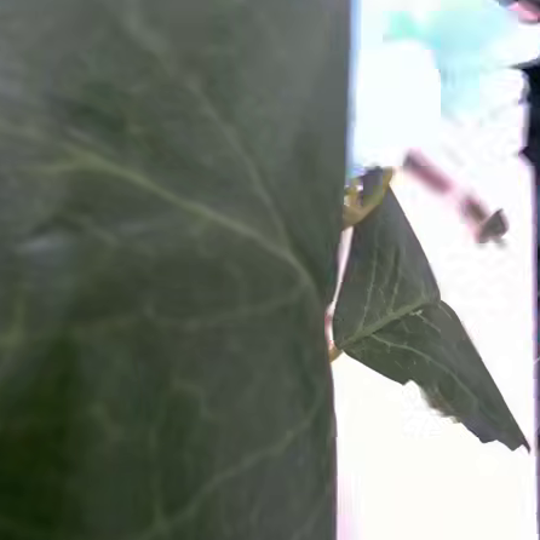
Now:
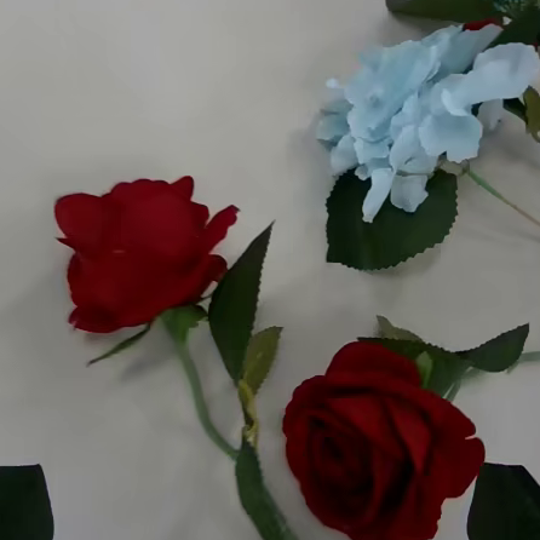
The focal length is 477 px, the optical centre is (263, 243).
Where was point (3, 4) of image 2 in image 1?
out of view
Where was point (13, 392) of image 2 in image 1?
out of view
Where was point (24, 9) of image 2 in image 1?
out of view
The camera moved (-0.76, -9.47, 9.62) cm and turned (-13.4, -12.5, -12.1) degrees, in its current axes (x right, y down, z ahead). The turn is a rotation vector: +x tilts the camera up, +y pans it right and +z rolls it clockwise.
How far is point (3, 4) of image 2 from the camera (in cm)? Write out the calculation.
In image 1: out of view, so can't triangulate
Depth ≈ 29.4 cm
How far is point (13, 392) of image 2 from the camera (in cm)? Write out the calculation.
In image 1: out of view, so can't triangulate
Depth ≈ 22.0 cm
